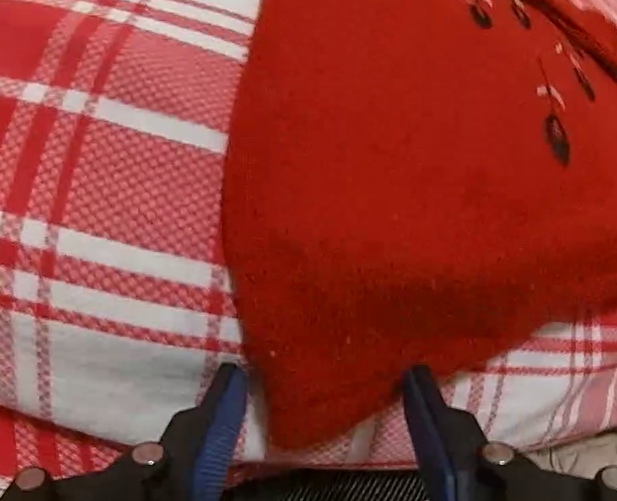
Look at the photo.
Query: Estimate depth: the surface at (288,334). Answer in mm. Roughly is fine. Write numbers in words.
Result: One hundred nine millimetres.
Query: Please report the distance between the lens and the surface at (122,270). Answer in mm. Roughly is fine. Write numbers in words.
Result: Ninety-six millimetres.
Query: How far is the surface at (563,111) from where the picture was taken, in mm? Roughly is fine. Write numbers in words.
Result: Two hundred millimetres.
